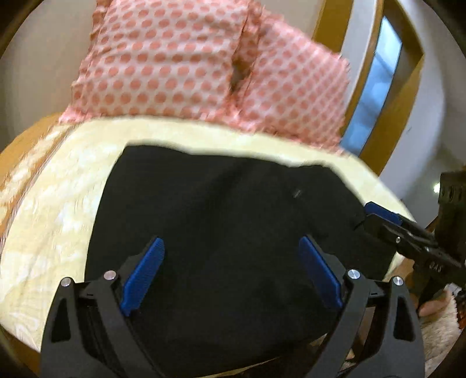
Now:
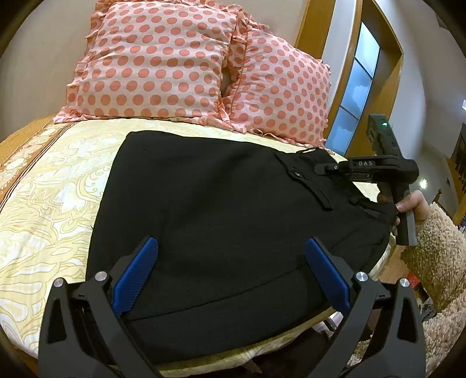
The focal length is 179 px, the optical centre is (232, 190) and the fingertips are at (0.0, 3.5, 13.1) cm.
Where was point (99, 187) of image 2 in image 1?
[95, 207]
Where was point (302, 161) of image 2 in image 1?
[303, 177]
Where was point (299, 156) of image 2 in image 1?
[301, 172]
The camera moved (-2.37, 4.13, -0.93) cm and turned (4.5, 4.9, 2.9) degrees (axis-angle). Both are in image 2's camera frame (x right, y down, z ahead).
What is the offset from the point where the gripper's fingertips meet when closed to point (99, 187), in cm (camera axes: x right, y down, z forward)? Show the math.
In image 1: (95, 207)
Lens distortion: too large to triangulate
Depth ~ 14.7 cm
Right of the camera ~ -13.7 cm
Down from the camera ~ -0.3 cm
Offset = (right, down, depth) - fingertips = (-13.7, -0.3, 14.7) - (0.0, 3.5, 13.1) = (-13.7, -3.8, 1.6) cm
Between the fingers? no
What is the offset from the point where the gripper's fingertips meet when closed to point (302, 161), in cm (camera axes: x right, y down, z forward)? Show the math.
In image 1: (303, 177)
Lens distortion: small
Corrected for the turn = (303, 177) rotated by (-4.5, -4.9, -2.9) degrees = (285, 188)
Disparity in y = 188 - 161 = 27 px
Pixels from centre = 188 - 190 = -2 px
Depth = (focal length * move down - pixels from centre * move ahead) / disparity = (179 * 4.13 - (-2) * (-0.93)) / 27 = (739.27 - 1.86) / 27 = 737.41 / 27 = 27.3 cm
Right of the camera ~ 11.3 cm
Down from the camera ~ -4.7 cm
Offset = (right, down, depth) - fingertips = (11.3, -4.7, 27.3) - (0.0, 3.5, 13.1) = (11.3, -8.2, 14.2) cm
Between the fingers? no
